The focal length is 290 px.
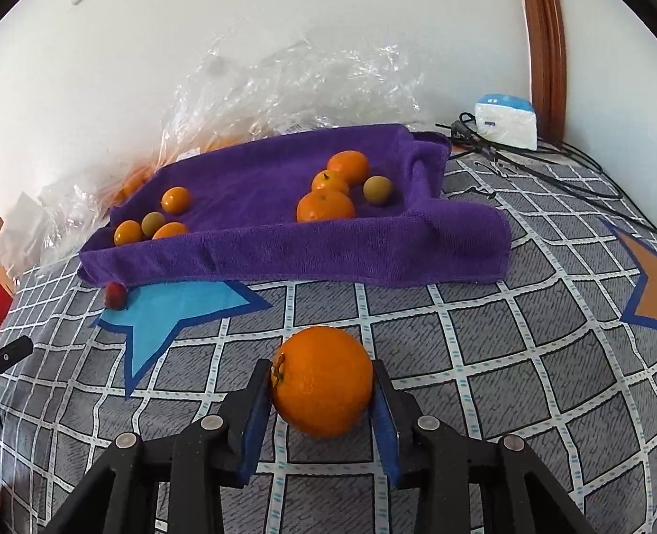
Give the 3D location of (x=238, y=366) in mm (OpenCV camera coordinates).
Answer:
(-48, 53, 145)

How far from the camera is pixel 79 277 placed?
236 millimetres

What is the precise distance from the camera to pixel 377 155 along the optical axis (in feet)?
0.982

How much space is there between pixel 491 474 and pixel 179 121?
0.545 metres

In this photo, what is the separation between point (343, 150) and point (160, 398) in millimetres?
298

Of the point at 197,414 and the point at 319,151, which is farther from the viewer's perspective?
the point at 319,151

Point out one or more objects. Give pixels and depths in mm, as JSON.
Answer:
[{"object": "small red fruit", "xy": [115, 295], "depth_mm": 195}, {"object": "white box", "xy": [506, 120], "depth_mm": 301}, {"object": "blue star", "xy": [172, 317], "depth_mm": 184}, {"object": "purple towel", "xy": [314, 250], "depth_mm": 172}]

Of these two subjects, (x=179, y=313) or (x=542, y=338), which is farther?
(x=179, y=313)

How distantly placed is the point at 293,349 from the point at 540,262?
0.521 ft

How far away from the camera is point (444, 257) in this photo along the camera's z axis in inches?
6.16

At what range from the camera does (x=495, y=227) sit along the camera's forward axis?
0.480 feet

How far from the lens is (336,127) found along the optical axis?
1.036ft

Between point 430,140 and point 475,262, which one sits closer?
point 475,262

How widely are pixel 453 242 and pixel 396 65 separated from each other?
0.295 metres

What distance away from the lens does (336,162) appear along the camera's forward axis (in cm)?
25.2

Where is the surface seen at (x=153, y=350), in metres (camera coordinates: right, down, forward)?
(-0.116, 0.053, 0.163)

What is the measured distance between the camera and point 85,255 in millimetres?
216

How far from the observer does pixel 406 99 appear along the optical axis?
0.364 m
